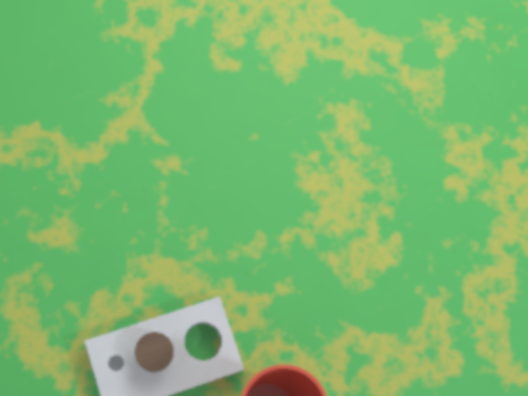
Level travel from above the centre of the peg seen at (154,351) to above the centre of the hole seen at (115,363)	3 centimeters
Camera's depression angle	77 degrees
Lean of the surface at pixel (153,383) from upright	90 degrees
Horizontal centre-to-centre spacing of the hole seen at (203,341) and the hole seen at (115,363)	7 centimeters
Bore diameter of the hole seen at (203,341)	3 centimeters
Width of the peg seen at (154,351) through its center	3 centimeters
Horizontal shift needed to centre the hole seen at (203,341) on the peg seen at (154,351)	4 centimeters
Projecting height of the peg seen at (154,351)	2 centimeters
